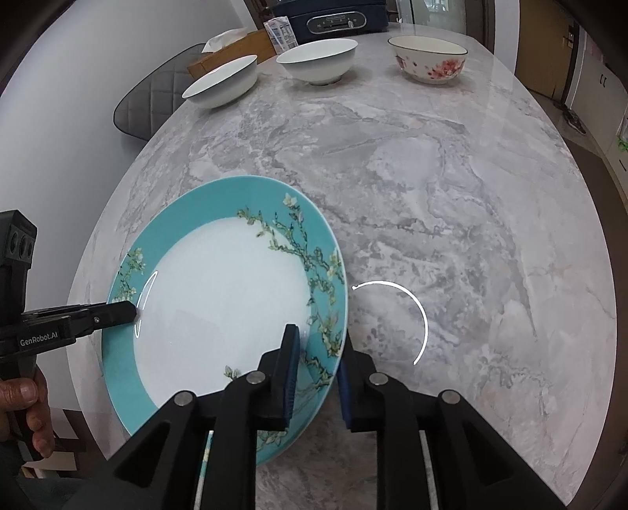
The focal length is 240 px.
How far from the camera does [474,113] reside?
7.70 inches

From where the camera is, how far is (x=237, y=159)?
25.1 centimetres

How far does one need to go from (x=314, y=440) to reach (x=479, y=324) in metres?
0.129

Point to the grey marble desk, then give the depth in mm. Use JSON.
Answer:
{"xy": [451, 219], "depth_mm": 157}

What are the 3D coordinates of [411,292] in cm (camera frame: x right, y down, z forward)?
(6.2, 1.4, 14.6)

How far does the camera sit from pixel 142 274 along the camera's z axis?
0.182 m

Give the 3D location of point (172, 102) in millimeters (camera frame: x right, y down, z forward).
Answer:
(-537, -634, 619)

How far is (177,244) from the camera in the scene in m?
0.191

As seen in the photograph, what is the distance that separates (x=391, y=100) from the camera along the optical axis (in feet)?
0.763

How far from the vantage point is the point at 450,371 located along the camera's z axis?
0.120m

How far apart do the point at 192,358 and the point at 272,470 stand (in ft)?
0.327

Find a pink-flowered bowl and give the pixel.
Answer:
[429, 59]

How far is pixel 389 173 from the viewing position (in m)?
0.187

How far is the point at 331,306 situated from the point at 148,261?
17.7 cm

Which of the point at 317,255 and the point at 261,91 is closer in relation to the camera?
the point at 317,255

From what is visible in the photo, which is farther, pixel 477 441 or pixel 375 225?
pixel 375 225

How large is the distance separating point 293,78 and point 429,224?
1.212ft

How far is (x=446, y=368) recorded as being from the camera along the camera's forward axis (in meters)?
0.122
